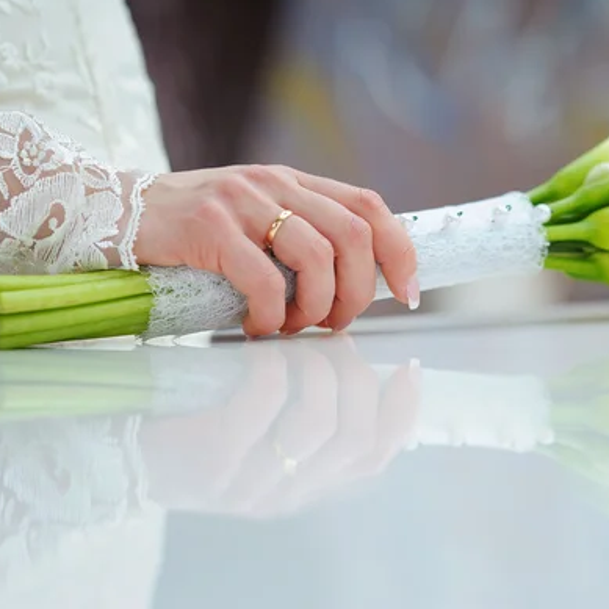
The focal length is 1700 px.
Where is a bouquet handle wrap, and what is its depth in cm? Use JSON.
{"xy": [436, 249], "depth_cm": 77.5}
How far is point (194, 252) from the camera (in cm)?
71.9
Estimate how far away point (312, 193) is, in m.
0.723
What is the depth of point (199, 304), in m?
0.732
